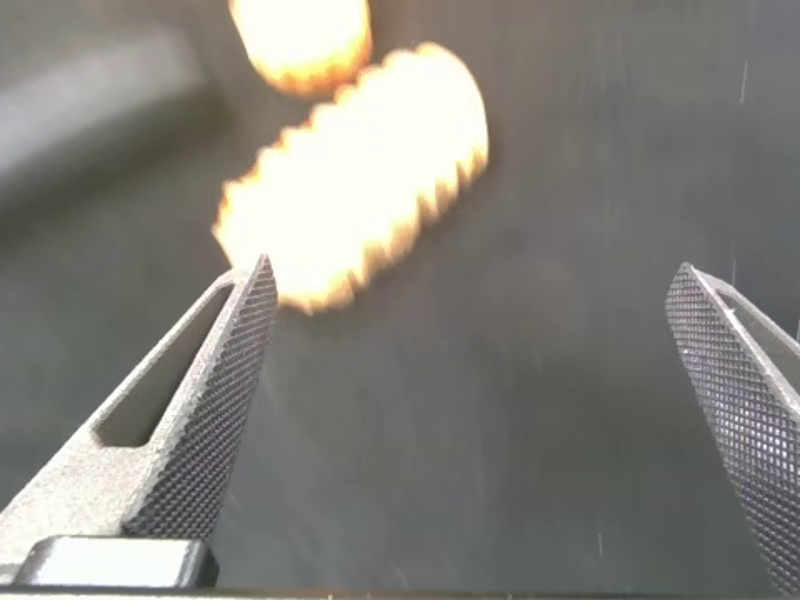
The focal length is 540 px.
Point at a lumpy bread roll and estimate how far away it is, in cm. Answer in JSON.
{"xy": [362, 174], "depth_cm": 25.3}
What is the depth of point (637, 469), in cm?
22.5
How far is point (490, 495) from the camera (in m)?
0.224
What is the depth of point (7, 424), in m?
0.243
